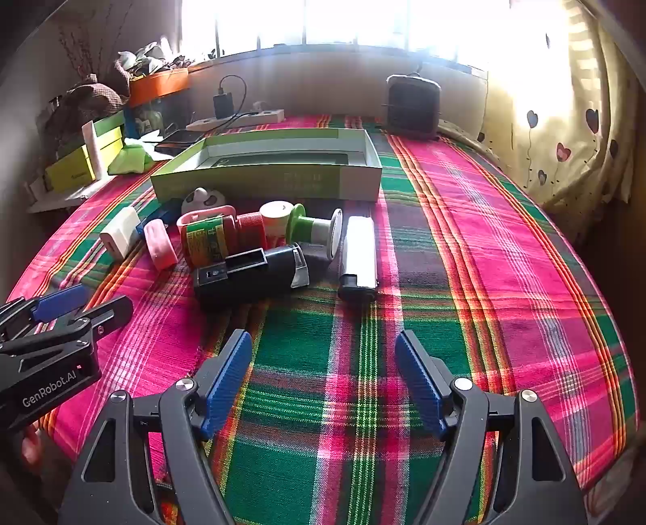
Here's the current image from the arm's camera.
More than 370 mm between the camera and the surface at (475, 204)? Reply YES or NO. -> NO
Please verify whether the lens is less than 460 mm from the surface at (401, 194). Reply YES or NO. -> YES
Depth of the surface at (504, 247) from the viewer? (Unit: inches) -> About 7.1 in from the camera.
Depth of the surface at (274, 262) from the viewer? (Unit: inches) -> It's about 5.3 in away.
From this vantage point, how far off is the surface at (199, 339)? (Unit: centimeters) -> Around 12.2 cm.
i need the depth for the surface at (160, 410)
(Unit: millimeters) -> It's 55 mm away.
